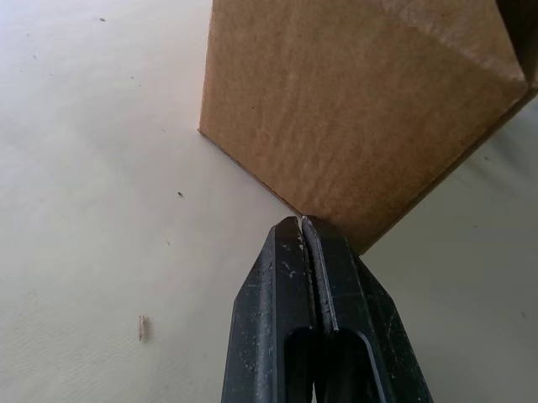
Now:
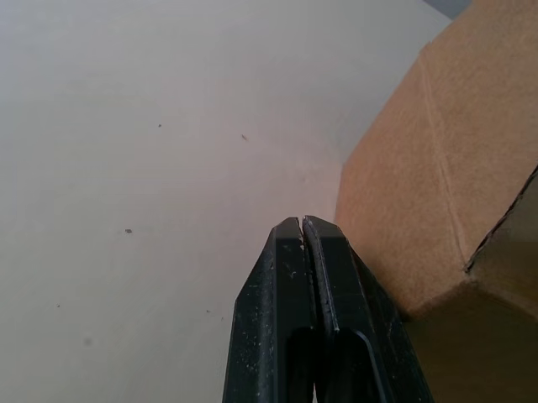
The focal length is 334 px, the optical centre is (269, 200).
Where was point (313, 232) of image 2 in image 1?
on the gripper
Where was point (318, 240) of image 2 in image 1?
on the gripper
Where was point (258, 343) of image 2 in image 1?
on the gripper
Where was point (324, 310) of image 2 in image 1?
on the gripper
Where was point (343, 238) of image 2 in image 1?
on the gripper
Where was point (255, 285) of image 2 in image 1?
on the gripper
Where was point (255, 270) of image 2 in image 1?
on the gripper
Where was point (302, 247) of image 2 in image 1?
on the gripper
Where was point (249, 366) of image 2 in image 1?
on the gripper
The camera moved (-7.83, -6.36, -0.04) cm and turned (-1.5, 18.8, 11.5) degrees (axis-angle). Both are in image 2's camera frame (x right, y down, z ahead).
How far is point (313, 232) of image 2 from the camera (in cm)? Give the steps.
Same point in image 1: it moves with the camera, so can't triangulate
Depth ≈ 8.3 cm
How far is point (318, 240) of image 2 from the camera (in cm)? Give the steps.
Same point in image 1: it moves with the camera, so can't triangulate
Depth ≈ 7.8 cm
